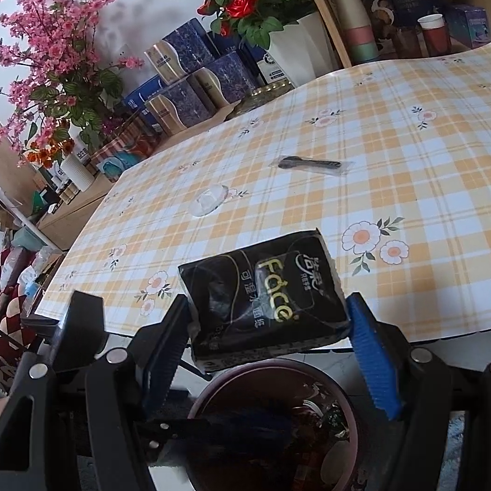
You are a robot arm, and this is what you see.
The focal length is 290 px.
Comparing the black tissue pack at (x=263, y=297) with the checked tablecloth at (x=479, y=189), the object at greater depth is the checked tablecloth.
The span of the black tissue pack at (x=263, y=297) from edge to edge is 61 mm.
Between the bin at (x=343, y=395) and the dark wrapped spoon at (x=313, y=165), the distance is 305 mm.
